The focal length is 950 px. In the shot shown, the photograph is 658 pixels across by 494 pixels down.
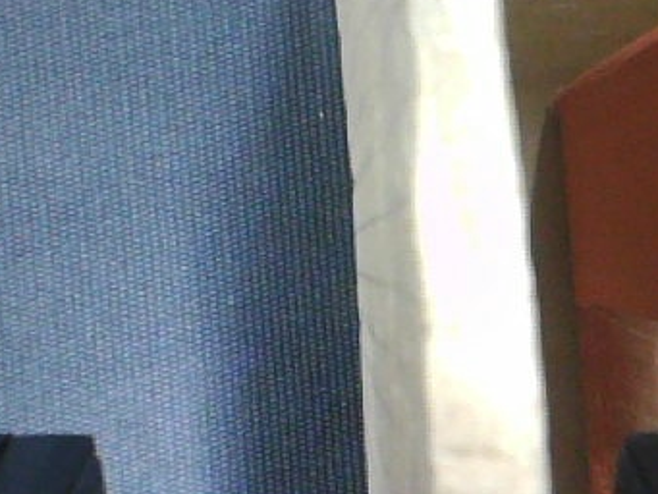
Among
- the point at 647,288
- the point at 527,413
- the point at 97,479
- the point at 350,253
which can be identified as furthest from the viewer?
the point at 350,253

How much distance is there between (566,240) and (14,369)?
0.149 metres

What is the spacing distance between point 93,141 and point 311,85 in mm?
60

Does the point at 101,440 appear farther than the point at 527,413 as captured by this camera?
Yes

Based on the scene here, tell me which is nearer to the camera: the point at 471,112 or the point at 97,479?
the point at 471,112

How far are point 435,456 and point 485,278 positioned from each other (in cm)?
1.4

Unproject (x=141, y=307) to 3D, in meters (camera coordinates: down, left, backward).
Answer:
(0.016, 0.050, -0.254)

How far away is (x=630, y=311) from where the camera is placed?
0.203 m

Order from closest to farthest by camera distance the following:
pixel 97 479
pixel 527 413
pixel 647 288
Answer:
pixel 527 413 < pixel 97 479 < pixel 647 288

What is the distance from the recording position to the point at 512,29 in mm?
248

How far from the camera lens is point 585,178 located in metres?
0.229

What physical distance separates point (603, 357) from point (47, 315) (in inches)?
5.61

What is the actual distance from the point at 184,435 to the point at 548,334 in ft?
0.326

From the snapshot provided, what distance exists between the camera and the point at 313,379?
0.252 metres

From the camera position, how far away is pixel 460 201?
0.073m

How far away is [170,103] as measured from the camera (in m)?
0.254

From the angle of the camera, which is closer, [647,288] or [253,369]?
[647,288]

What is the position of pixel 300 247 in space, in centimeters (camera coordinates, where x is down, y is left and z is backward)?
(0.0, 0.8, -25.3)

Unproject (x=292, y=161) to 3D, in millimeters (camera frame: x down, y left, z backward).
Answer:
(-23, 10, -253)

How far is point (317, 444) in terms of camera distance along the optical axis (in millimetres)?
252

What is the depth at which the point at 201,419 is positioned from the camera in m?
0.253

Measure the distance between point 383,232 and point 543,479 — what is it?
0.100 feet

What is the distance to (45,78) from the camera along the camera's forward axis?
0.254 meters
